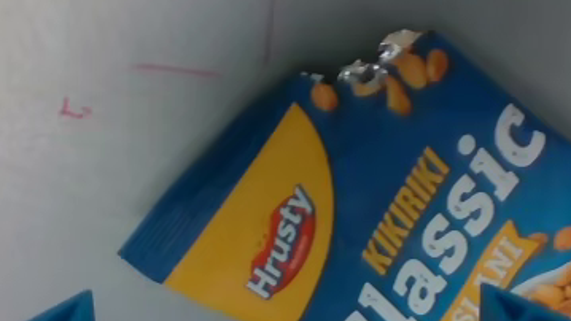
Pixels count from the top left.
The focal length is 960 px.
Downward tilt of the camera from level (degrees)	73
